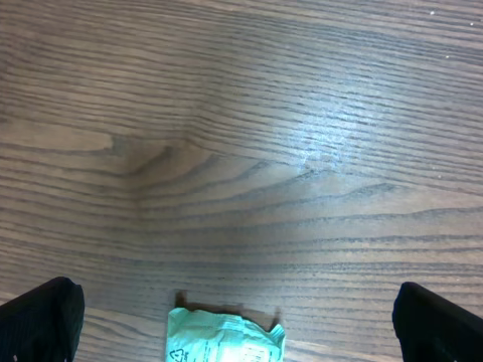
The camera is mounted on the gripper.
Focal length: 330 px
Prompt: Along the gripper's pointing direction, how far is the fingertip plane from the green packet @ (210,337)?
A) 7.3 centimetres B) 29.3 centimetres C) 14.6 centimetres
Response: A

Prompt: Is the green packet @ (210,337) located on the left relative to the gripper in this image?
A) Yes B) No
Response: A

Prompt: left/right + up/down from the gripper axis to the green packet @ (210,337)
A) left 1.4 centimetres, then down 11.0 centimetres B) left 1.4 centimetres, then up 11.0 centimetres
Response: A

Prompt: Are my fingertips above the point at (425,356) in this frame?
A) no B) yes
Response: B

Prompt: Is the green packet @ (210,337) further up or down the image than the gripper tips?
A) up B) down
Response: B

